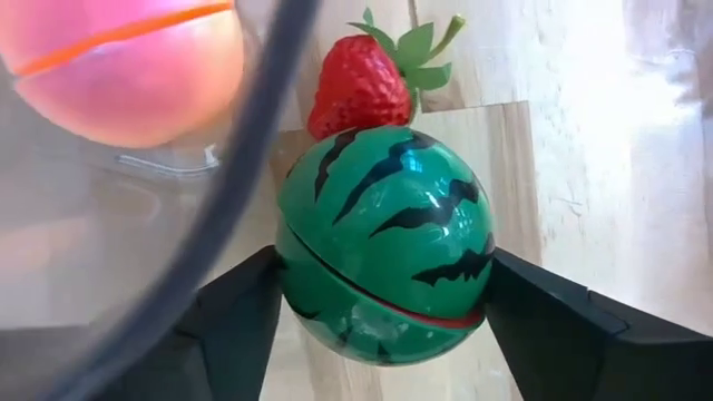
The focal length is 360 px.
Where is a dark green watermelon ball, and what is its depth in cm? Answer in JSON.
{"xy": [387, 245], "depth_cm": 7.7}
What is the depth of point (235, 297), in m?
0.07
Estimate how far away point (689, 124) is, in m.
0.15
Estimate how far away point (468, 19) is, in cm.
13.3
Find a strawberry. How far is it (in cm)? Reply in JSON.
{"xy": [374, 76], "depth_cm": 10.2}
